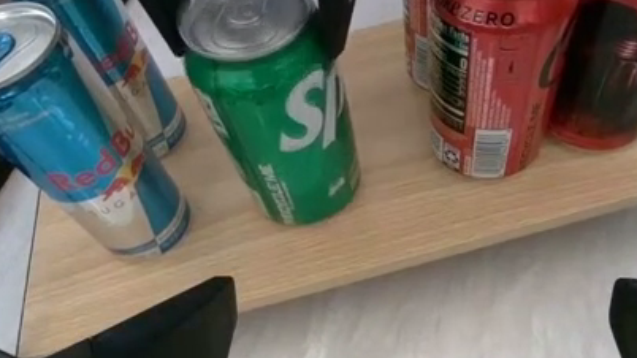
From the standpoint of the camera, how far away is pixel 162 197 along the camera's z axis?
0.912ft

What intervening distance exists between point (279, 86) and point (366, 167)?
0.117 meters

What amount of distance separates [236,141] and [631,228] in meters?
0.244

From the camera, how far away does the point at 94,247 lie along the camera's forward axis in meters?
0.308

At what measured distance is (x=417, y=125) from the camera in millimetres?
319

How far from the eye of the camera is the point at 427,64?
12.64 inches

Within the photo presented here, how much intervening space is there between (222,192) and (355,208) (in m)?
0.083

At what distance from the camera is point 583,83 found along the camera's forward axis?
25.0 cm

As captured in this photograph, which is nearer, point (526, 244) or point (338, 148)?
point (338, 148)

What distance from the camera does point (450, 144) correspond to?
0.884 ft

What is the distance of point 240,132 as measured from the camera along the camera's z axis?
0.223 metres

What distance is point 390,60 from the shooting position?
36.1cm

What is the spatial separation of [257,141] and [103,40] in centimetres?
11.0

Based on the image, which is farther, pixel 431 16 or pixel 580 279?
pixel 580 279

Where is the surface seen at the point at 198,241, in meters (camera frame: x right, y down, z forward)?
(-0.068, 0.036, 0.297)

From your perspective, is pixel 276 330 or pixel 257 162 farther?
pixel 276 330

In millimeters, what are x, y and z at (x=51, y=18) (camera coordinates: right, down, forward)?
(-105, -63, 214)
